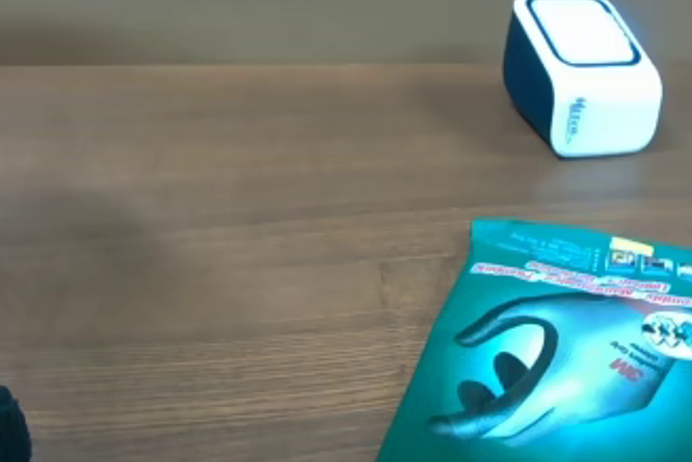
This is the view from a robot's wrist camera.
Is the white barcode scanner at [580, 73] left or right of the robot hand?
Right.

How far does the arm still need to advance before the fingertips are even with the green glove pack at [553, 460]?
Approximately 0.113 m.

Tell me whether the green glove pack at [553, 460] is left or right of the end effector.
Right.

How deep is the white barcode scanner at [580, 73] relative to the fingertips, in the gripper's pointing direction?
Approximately 0.393 m.

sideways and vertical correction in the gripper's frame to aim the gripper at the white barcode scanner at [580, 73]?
Right by 0.136 m / down by 0.072 m.

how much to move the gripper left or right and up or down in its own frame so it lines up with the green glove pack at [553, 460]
Right by 0.064 m / down by 0.135 m.

